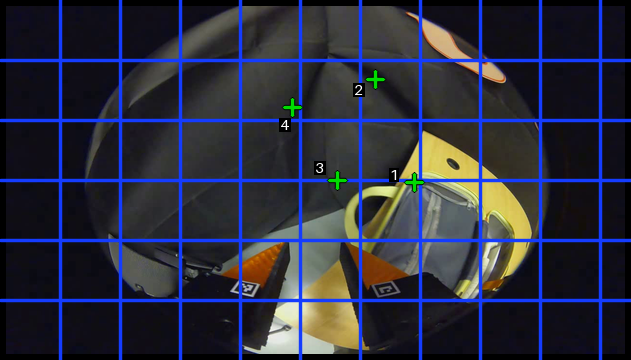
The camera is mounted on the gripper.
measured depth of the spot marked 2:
0.420 m
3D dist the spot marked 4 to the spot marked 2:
0.340 m
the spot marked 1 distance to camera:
0.297 m
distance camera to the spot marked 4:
0.465 m
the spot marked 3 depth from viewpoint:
0.785 m
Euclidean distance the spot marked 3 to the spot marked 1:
0.501 m
